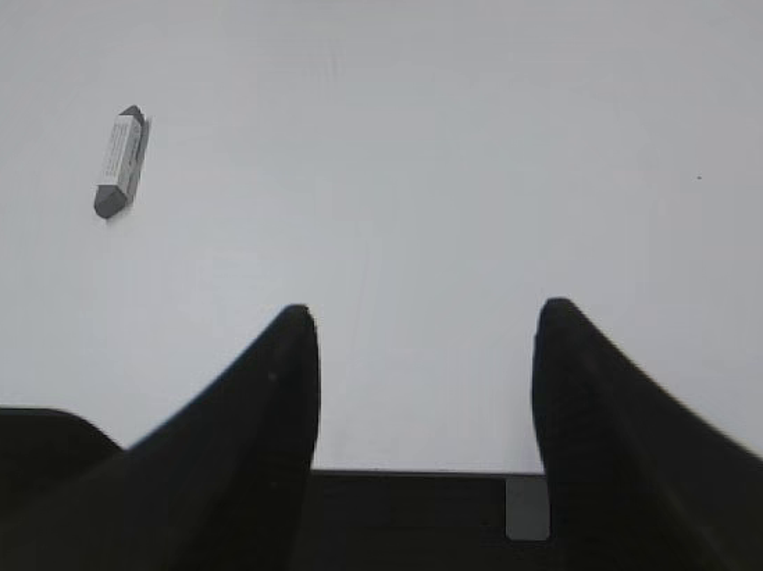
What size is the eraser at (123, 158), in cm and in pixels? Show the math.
Physical size ≈ 6.5 cm
Endpoints: (109, 218), (137, 105)
Size in the image = sqrt((137 - 109)^2 + (218 - 105)^2) = 116 px
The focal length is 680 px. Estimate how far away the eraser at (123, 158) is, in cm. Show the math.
Depth = focal length * physical size / size in the image = 680 * 6.5 / 116 = 38.1 cm
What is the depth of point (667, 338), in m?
0.337
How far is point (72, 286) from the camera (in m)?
0.342
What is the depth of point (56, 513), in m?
0.063
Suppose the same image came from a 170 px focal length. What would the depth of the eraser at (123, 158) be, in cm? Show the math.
Depth = focal length * physical size / size in the image = 170 * 6.5 / 116 = 9.5 cm
